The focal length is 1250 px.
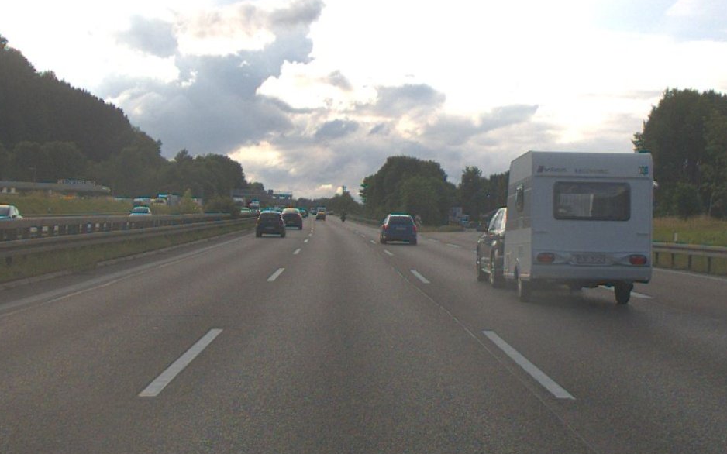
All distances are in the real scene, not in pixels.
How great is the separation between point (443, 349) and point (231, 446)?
6.35 metres

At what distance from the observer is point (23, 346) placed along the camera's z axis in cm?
1427

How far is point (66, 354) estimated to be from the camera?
13.4 m

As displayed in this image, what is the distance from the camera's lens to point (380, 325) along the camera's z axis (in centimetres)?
1725

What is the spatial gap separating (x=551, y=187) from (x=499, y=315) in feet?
7.02

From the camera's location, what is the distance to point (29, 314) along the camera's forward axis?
18.3m

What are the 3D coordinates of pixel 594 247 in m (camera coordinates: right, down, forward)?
(3.60, 0.30, 19.44)

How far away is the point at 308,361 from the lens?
13.0 metres

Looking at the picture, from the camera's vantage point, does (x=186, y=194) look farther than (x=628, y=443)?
Yes

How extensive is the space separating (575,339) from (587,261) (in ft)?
13.5

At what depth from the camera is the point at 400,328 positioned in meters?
16.6

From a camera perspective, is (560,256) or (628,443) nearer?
(628,443)

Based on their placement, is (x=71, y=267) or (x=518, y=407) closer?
(x=518, y=407)

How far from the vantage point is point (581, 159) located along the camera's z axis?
19502mm

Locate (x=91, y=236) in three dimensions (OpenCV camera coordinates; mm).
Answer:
(-7351, 253, 33927)

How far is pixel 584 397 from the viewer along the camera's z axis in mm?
10593

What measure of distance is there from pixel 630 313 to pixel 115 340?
338 inches

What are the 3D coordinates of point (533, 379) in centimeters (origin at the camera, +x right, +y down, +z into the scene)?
(159, 136, 1169)

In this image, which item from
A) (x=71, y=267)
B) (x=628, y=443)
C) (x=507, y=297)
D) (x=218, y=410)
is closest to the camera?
(x=628, y=443)

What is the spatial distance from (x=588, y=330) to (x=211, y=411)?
8121 mm

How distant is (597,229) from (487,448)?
1166cm

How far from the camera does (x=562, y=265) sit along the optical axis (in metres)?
19.3

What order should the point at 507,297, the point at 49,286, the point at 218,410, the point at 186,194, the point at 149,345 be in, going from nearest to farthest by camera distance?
1. the point at 218,410
2. the point at 149,345
3. the point at 507,297
4. the point at 49,286
5. the point at 186,194
